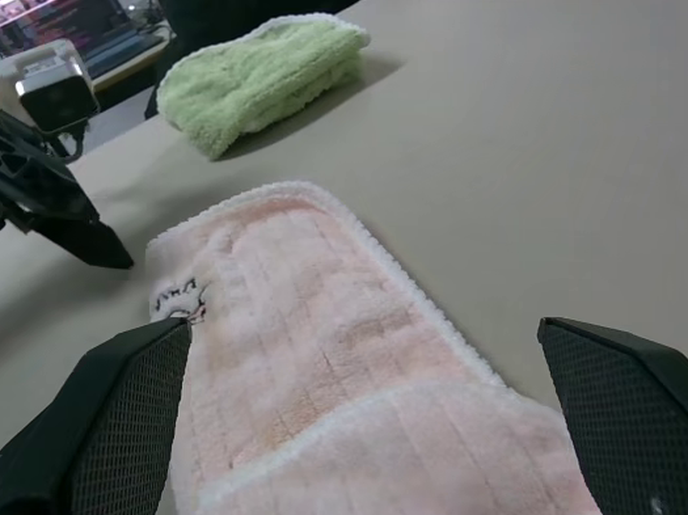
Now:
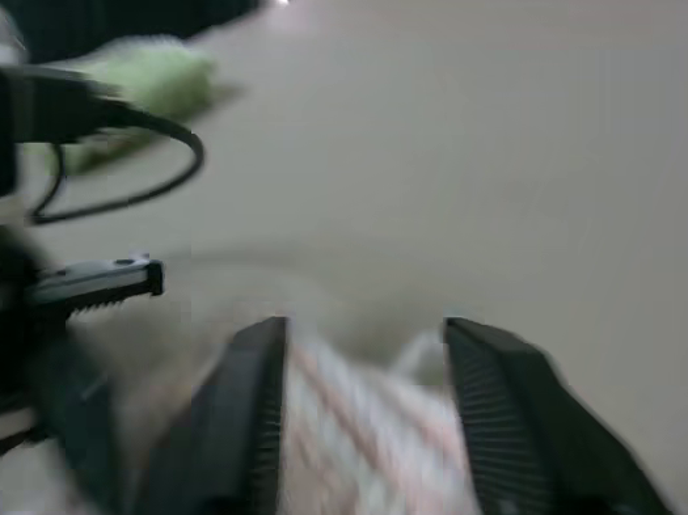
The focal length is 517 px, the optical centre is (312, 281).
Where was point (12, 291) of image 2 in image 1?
moved
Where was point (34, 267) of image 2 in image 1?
moved
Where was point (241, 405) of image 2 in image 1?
on the gripper
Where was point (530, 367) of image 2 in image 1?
on the gripper
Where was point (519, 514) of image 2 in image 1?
on the gripper
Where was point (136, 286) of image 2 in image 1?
moved
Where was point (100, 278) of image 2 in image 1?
moved
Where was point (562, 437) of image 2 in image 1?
on the gripper
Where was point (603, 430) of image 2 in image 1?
on the gripper
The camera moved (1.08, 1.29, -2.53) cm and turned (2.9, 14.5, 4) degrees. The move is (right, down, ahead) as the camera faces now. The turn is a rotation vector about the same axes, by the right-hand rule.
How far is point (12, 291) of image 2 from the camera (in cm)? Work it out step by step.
Match in image 1: it moved, so can't triangulate
Depth ≈ 14.7 cm
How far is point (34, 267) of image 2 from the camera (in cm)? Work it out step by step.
Match in image 1: it moved, so can't triangulate
Depth ≈ 15.4 cm
